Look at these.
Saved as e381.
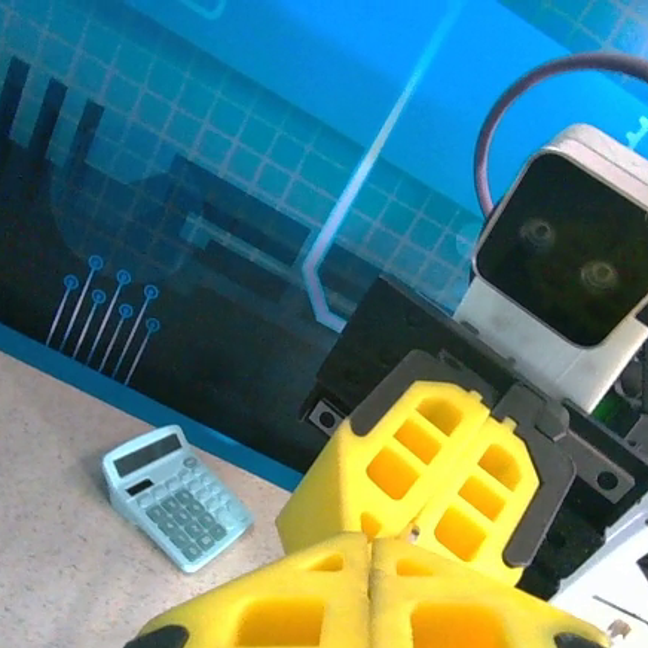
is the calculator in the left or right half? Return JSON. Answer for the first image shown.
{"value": "left"}
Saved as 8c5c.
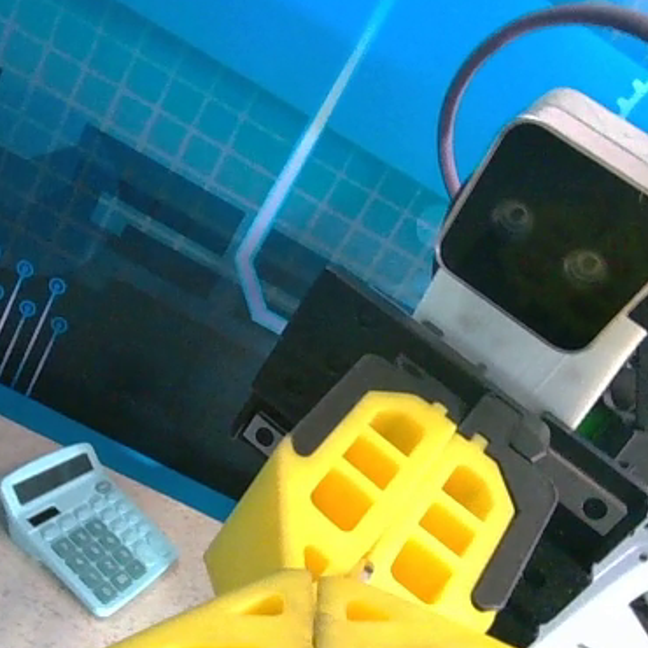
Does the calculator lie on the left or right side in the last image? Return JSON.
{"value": "left"}
